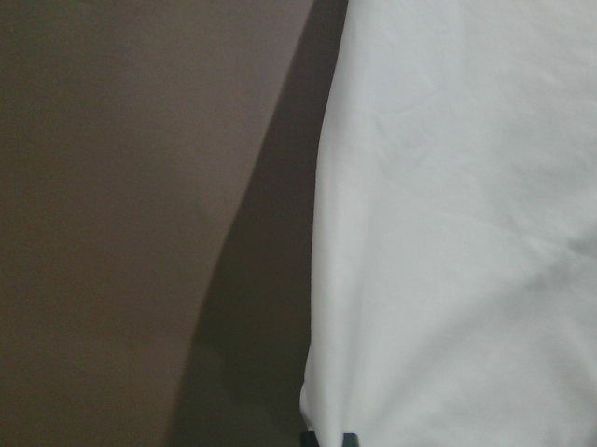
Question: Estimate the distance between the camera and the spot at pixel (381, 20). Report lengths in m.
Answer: 0.216 meters

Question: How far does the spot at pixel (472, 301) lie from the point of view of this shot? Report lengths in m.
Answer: 0.223 meters

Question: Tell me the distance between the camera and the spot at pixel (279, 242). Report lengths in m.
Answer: 0.205 meters

